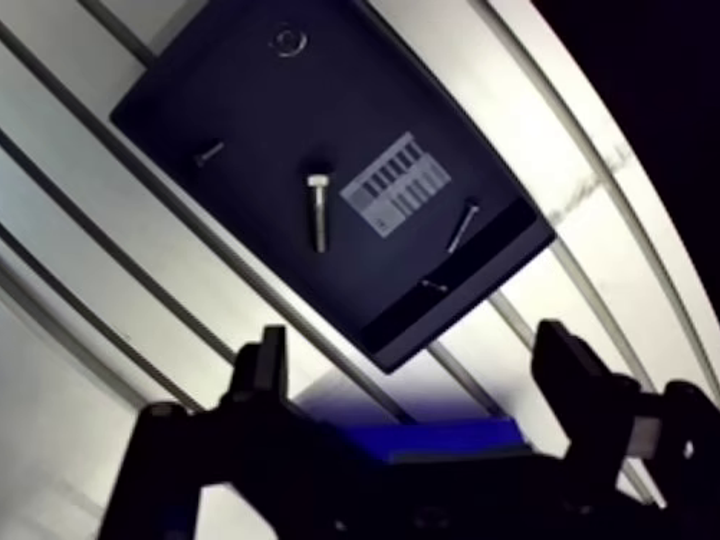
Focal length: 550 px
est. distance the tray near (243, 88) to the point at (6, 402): 287 mm
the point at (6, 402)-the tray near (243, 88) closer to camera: The tray near (243, 88)
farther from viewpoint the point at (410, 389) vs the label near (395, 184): The point at (410, 389)
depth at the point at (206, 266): 316 mm
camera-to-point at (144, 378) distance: 347 mm
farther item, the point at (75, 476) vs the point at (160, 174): The point at (75, 476)
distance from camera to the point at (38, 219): 297 mm
